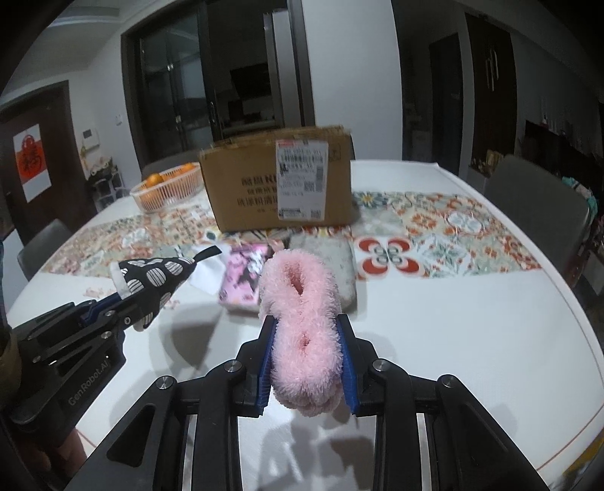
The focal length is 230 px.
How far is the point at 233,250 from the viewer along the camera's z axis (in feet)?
0.854

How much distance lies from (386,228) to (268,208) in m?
0.192

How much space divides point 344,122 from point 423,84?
98.92 inches

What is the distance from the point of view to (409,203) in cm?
43.0

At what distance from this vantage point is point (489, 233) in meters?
0.323

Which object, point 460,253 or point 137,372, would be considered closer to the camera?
point 137,372

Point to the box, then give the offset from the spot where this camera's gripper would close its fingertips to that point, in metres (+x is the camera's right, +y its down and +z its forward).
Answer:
(249,192), offset (-0.088, -0.142, 0.216)

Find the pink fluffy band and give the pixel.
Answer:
(300, 302)

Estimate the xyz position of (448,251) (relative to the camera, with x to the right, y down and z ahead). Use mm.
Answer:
(211, -13, 298)

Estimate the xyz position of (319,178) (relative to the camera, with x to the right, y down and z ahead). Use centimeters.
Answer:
(2.1, -11.9, 32.5)

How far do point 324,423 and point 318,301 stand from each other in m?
0.111

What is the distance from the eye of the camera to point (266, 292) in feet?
0.399

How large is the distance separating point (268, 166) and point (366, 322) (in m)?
0.249

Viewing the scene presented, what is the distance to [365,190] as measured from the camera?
50.0 centimetres

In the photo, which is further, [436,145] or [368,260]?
[436,145]

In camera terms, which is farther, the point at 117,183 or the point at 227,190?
the point at 117,183

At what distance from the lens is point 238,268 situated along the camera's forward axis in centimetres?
24.3

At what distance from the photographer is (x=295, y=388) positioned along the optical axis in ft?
0.272

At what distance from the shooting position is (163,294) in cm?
15.4
